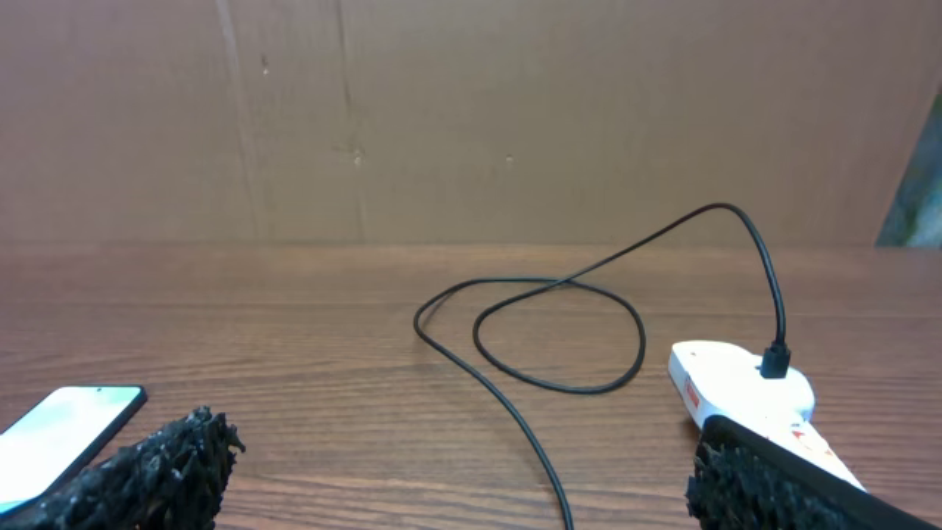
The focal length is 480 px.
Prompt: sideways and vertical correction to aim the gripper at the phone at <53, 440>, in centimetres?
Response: left: 28.6 centimetres / down: 17.6 centimetres

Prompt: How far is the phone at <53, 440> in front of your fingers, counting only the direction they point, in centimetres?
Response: 17.3 centimetres

